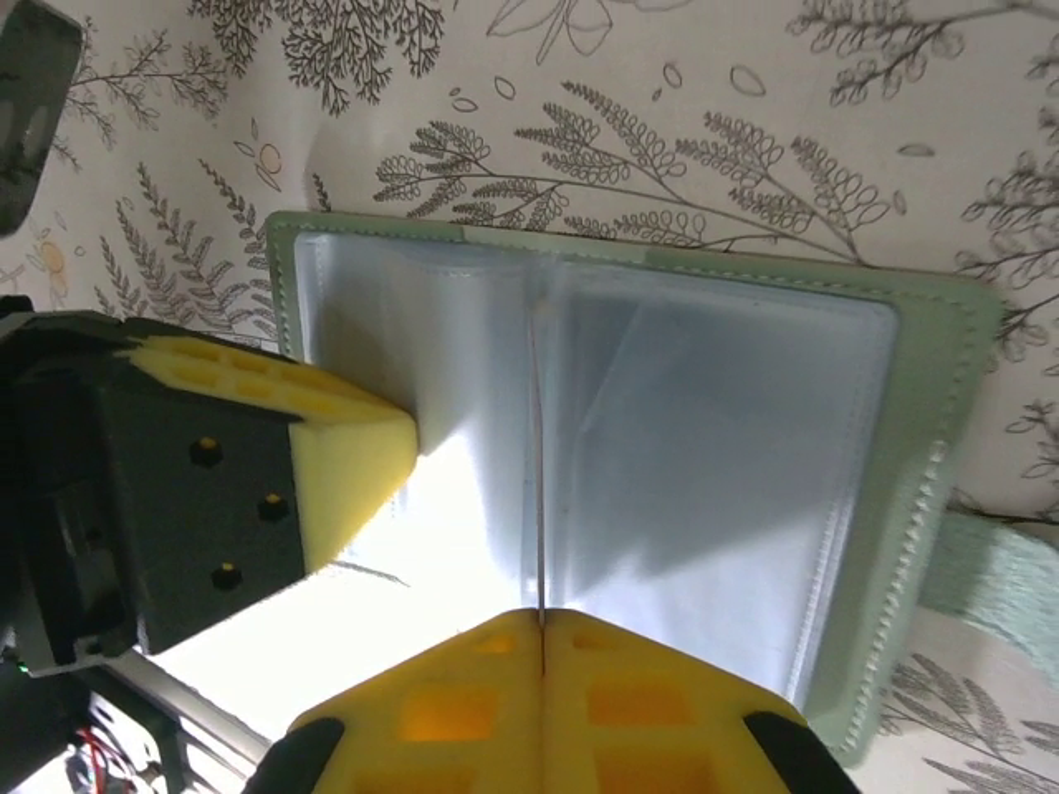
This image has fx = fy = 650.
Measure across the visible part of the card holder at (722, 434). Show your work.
Physical size ≈ 16.6 cm
Edge pixels: (282, 341), (932, 529)
Size in pixels = sqrt((932 - 282)^2 + (529 - 341)^2) = 677 px
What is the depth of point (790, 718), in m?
0.061
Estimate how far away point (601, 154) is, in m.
0.125
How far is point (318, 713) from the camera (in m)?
0.065
